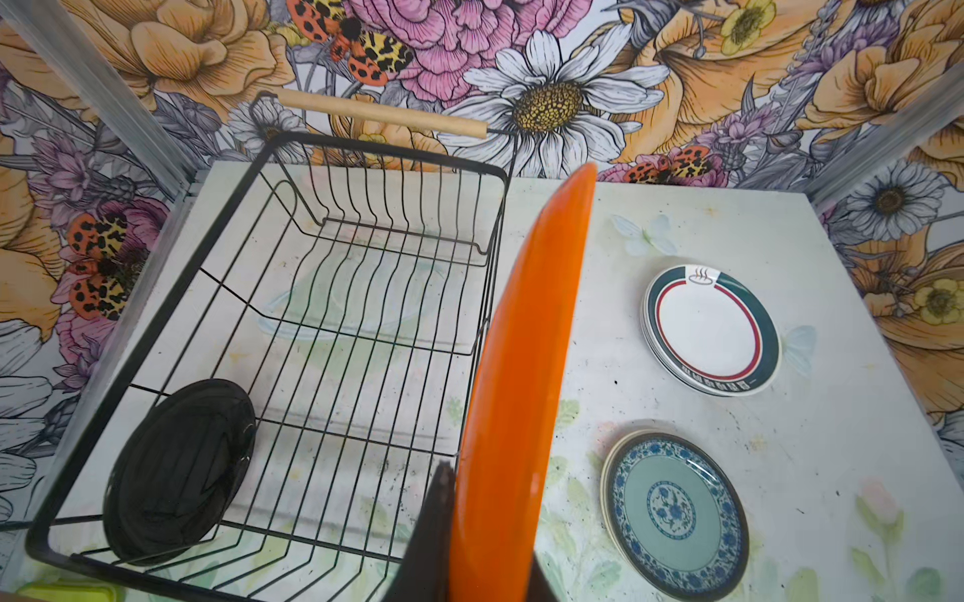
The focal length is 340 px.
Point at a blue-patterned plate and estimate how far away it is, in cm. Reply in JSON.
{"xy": [671, 502], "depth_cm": 39.1}
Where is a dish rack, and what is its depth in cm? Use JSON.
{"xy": [326, 304], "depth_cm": 49.5}
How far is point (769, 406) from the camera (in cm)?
46.2
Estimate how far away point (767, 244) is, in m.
0.584
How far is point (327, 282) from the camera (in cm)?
51.2
